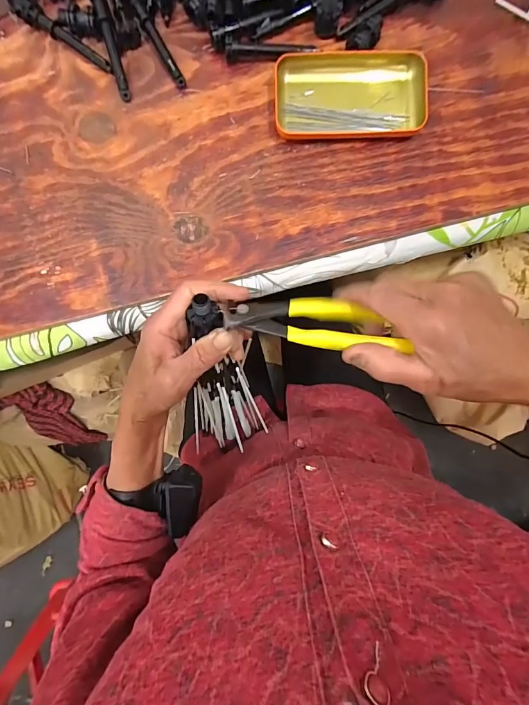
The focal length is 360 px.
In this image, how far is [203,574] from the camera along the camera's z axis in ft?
0.721

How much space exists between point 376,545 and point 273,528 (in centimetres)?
6.7

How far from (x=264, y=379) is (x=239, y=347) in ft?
1.147

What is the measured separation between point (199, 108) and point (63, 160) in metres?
0.147

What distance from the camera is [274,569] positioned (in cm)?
21.0

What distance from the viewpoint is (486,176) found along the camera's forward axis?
0.364 metres

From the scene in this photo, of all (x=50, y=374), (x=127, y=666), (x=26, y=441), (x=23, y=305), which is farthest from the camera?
(x=26, y=441)

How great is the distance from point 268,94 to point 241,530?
1.316 ft

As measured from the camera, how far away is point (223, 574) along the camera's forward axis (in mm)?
215

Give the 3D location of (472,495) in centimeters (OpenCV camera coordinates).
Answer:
(72.0, 49.5, 125.3)

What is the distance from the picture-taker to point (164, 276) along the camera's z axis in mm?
366

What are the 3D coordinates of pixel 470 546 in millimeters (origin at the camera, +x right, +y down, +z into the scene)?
(119, 112, 208)

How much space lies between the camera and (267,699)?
0.154 m

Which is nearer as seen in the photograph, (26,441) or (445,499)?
(445,499)

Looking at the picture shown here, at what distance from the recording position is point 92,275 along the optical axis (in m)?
0.364

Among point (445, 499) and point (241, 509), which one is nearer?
point (445, 499)

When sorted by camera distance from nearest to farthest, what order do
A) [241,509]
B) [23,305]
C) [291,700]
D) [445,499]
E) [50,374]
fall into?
1. [291,700]
2. [445,499]
3. [241,509]
4. [23,305]
5. [50,374]

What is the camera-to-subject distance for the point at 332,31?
0.360 m

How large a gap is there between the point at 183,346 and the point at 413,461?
342mm

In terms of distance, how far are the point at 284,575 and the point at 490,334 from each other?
19.5 cm

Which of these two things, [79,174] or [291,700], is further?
[79,174]

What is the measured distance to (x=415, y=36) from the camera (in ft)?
1.201

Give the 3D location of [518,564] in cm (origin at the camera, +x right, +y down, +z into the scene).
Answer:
(13.7, 11.5, 19.5)
